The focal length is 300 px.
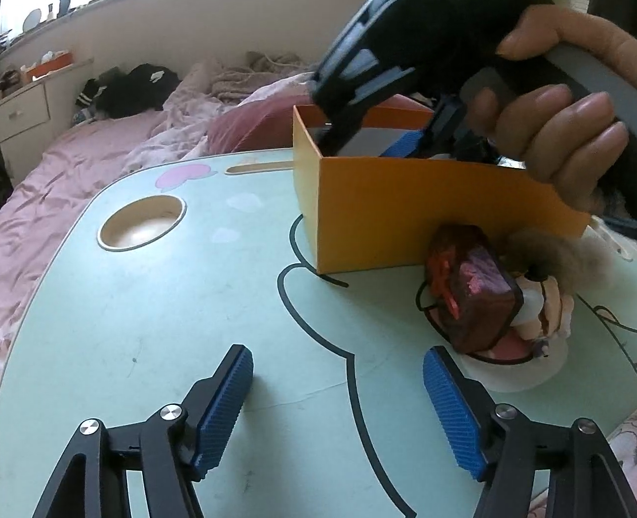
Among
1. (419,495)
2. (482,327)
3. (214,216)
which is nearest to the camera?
(419,495)

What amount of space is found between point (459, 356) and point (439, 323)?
0.073 ft

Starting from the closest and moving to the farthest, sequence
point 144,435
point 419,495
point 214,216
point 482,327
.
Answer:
1. point 144,435
2. point 419,495
3. point 482,327
4. point 214,216

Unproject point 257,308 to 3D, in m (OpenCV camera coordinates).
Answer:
(-0.034, 0.027, 0.165)

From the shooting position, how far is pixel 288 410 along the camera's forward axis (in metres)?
0.12

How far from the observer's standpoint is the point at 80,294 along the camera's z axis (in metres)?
0.17

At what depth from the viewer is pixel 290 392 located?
0.13 m

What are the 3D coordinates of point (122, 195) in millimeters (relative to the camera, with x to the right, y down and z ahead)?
(-206, -68, 263)

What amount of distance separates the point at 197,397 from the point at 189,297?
100 mm

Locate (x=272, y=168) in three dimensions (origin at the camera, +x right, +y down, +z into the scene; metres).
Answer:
(-0.048, -0.094, 0.301)

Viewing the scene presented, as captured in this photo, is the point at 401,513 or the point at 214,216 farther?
the point at 214,216

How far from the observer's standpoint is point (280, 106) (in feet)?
1.16

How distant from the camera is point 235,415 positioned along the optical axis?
3.80 inches

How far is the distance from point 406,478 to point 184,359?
0.12 meters

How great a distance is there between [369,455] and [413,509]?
30mm

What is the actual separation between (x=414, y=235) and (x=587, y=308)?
144 mm

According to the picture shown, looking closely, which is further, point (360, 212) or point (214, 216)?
point (214, 216)

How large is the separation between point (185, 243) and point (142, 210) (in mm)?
81

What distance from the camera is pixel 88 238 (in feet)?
0.72

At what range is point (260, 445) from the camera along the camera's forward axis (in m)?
0.11

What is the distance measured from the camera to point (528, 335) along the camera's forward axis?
128 mm

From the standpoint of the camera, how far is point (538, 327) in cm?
12.5
